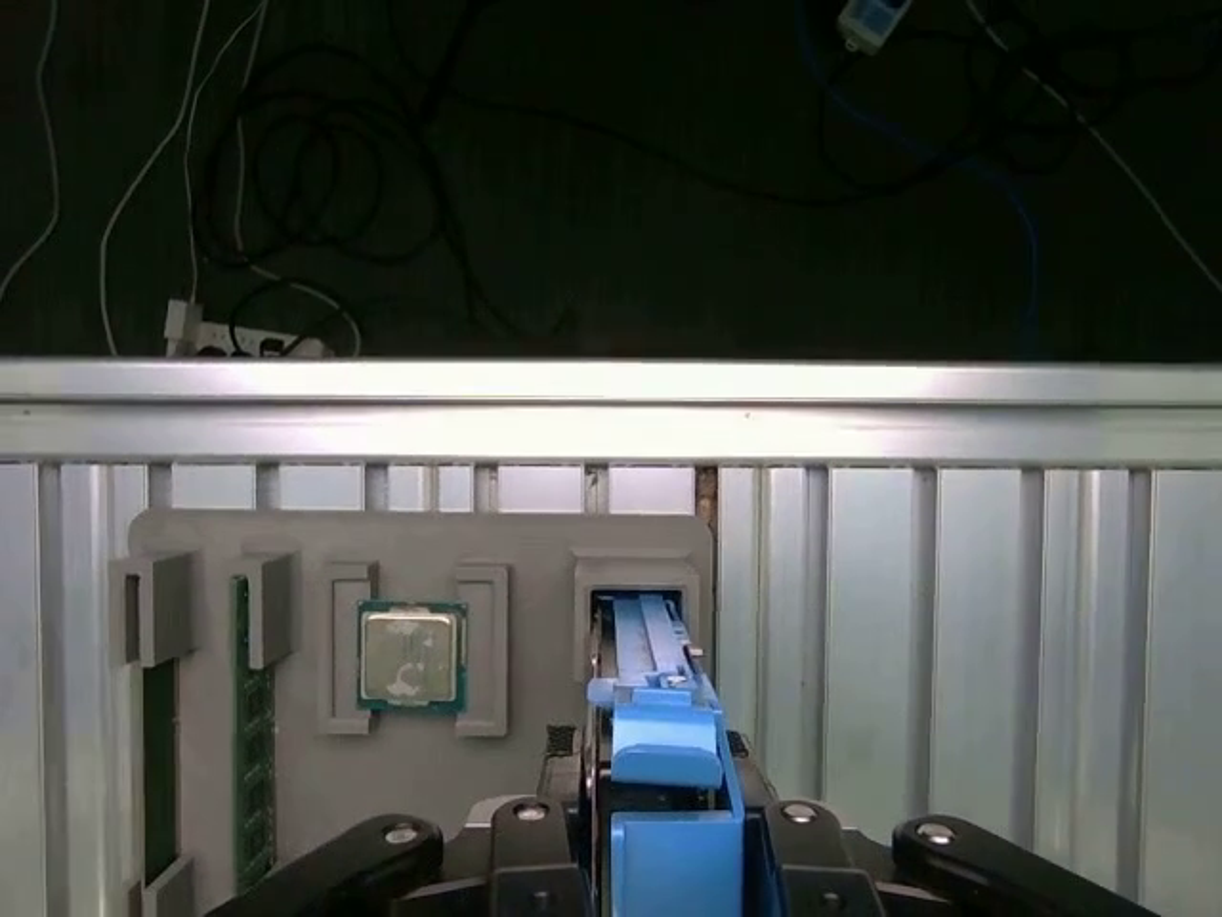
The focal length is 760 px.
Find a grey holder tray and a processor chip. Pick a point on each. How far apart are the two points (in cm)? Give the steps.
Grey holder tray: at (212, 537), depth ≈ 26.6 cm
Processor chip: at (409, 656), depth ≈ 25.6 cm
Offset in the image plane ≈ 8.2 cm
Depth offset = 26.6 − 25.6 = 1.0 cm
Total distance = √(offset in the image plane² + depth offset²) = √(8.2² + 1.0²) = 8.3 cm
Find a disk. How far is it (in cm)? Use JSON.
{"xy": [661, 751], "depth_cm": 12.5}
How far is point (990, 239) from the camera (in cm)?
110.4
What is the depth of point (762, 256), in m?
1.10
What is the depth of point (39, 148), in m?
1.11
